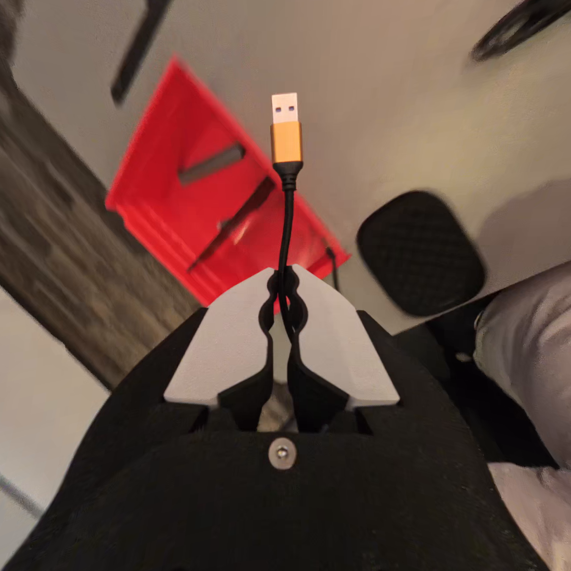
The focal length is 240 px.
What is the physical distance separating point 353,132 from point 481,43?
140 millimetres

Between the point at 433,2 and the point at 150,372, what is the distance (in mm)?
418

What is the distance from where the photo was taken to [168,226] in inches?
15.64

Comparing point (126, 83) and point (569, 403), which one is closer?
point (569, 403)

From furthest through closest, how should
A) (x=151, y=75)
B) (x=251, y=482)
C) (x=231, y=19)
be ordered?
(x=151, y=75) → (x=231, y=19) → (x=251, y=482)

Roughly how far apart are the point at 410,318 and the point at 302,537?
1.357 ft

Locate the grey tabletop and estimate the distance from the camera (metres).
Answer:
(386, 108), 0.298 metres

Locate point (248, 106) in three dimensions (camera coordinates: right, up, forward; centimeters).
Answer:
(-5.2, 25.1, 33.7)

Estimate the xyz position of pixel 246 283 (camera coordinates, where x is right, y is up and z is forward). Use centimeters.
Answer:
(-1.8, 0.1, 11.0)

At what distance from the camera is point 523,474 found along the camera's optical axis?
257mm

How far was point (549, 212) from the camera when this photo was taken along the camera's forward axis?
11.67 inches

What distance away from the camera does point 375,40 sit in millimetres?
275

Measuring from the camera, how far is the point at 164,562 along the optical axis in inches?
1.44

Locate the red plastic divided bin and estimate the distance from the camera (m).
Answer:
(197,197), 0.411 m

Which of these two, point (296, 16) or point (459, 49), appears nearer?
point (459, 49)

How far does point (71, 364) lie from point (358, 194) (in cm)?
265.5

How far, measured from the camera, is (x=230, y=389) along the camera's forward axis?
0.07 meters

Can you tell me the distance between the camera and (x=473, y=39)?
25.5cm

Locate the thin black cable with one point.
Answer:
(285, 228)

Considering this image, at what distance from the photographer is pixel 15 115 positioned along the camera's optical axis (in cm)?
129.8
